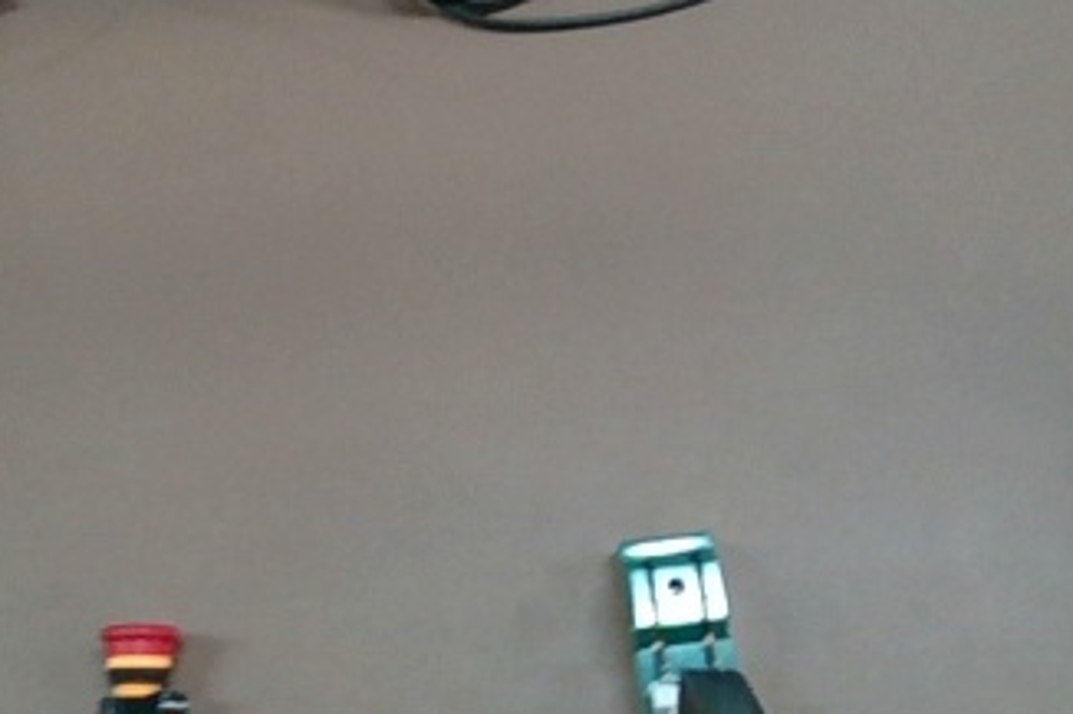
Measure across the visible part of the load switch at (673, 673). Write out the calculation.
Real size ≈ 4.5 cm
Edge pixels: (636, 679), (737, 665)
Size in pixels = √((737 - 636)² + (679 - 665)²) = 102 px
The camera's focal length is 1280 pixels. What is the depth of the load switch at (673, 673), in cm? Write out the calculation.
Depth = focal length × real size / size in pixels = 1280 × 4.5 / 102 = 56.5 cm
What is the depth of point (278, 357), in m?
0.69
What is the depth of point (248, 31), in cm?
78.3
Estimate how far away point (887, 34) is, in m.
0.72
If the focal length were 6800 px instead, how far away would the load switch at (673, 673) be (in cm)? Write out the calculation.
Depth = focal length × real size / size in pixels = 6800 × 4.5 / 102 = 300.0 cm
